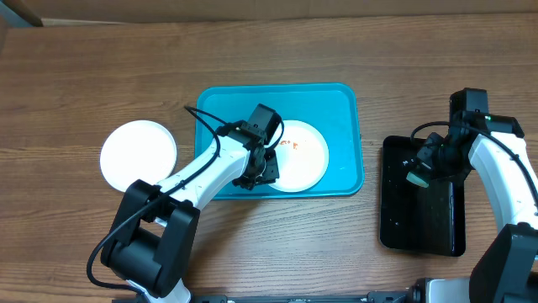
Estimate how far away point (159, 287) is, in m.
0.456
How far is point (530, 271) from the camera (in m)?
0.419
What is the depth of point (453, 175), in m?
0.743
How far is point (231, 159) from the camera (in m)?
0.576
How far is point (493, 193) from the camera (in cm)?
51.5
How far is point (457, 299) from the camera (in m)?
0.568
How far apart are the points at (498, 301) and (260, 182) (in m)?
0.476
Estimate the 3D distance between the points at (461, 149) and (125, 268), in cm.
52.3
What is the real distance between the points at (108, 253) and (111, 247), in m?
0.009
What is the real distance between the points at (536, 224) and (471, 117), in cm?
20.9
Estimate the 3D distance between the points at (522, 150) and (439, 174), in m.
0.219
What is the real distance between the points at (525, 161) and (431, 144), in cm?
24.7
